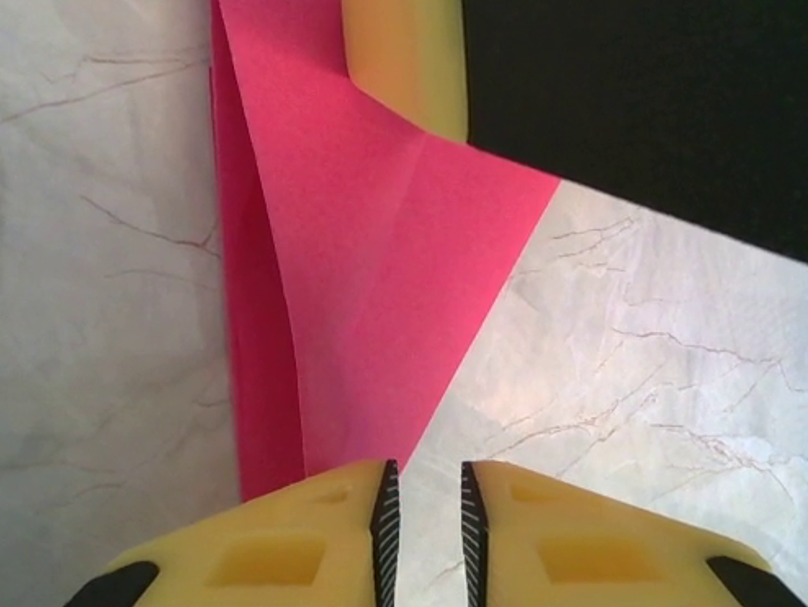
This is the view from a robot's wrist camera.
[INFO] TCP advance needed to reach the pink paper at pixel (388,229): 2.9 cm
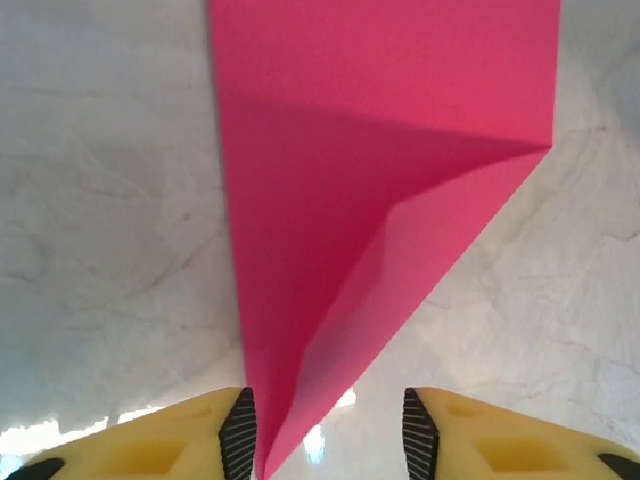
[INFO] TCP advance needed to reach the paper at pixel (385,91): 7.4 cm
